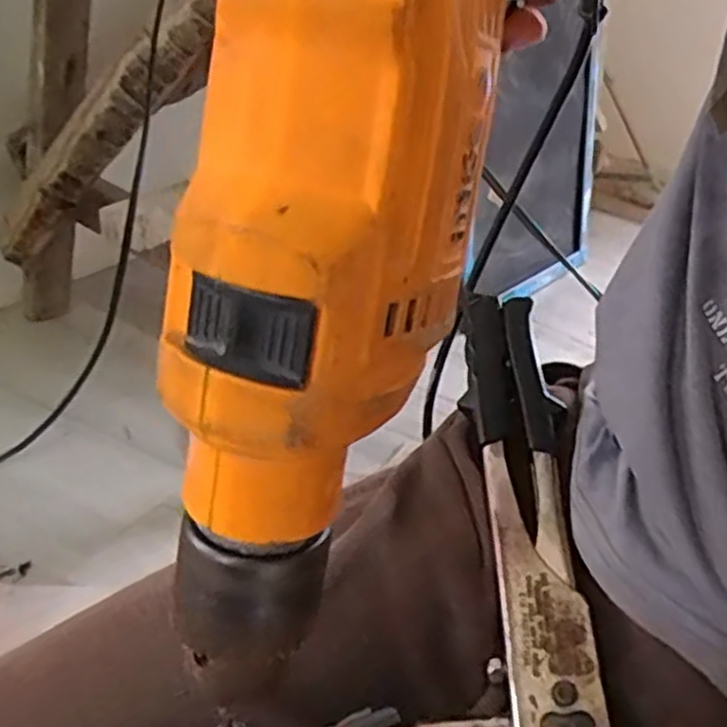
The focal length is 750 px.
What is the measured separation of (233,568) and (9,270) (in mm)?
1373

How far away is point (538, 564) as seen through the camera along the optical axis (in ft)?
1.13

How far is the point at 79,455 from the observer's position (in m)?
1.13

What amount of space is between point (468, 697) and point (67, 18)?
113.1 centimetres

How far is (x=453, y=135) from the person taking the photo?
0.577 ft

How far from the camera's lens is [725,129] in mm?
284

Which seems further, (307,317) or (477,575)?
(477,575)

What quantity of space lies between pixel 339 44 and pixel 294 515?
0.374ft

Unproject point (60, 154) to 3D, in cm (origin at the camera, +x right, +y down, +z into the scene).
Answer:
(-42.5, -29.8, 105.2)

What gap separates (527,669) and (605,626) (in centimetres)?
4.5

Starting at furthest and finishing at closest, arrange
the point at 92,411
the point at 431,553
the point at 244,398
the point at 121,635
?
the point at 92,411 > the point at 431,553 > the point at 121,635 > the point at 244,398

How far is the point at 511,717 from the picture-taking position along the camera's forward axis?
1.046ft

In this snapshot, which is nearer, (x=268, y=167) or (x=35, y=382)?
(x=268, y=167)

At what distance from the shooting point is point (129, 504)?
44.78 inches

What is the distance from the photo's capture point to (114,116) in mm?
994

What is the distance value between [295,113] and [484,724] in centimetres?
26.5

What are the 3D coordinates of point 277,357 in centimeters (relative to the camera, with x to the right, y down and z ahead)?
(-1.9, -0.2, 16.8)

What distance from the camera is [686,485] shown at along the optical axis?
0.976 feet

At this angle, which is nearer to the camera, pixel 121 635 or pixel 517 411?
pixel 121 635

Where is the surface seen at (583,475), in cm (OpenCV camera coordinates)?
(10.5, 5.2, 35.9)

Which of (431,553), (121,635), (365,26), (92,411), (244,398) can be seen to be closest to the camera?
(365,26)

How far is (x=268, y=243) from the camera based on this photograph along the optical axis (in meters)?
0.16

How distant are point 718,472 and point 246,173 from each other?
0.22m
